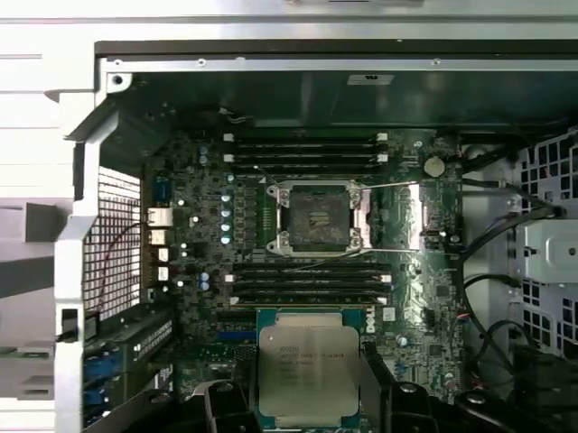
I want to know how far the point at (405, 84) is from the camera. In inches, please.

9.7 inches.

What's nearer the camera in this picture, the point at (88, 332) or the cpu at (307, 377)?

The cpu at (307, 377).

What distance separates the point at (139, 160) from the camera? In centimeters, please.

30.2 centimeters.

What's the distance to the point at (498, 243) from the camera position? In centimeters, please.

36.7 centimeters.

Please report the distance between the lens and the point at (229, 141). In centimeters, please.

34.4 centimeters.

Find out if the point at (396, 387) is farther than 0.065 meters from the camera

Yes.

